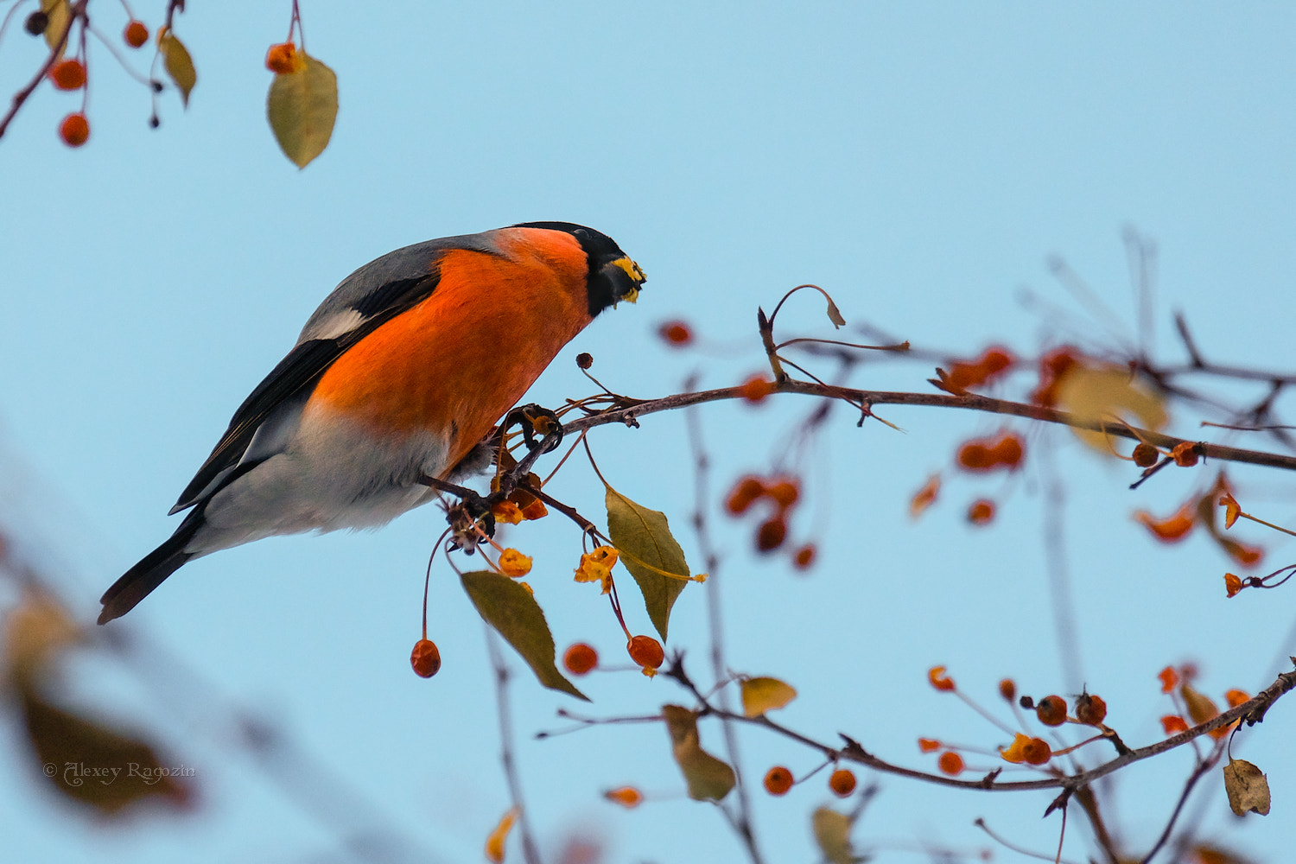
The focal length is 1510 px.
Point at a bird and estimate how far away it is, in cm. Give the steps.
Pixel: (390, 389)
Edge pixels: (98, 618), (600, 233)
Size in pixels = sqrt((600 - 98)^2 + (618 - 233)^2) = 633 px
True size: about 16.5 cm
Depth = focal length * true size / size in pixels = 1510 * 16.5 / 633 = 39.4 cm
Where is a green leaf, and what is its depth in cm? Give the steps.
Pixel: (648, 555)
Edge pixels: (609, 486), (665, 638)
Size in pixels = sqrt((665 - 609)^2 + (638 - 486)^2) = 162 px
True size: about 3.2 cm
Depth = focal length * true size / size in pixels = 1510 * 3.2 / 162 = 29.8 cm
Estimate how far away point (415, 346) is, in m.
0.391
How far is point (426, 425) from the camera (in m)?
0.386
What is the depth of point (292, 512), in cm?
39.0
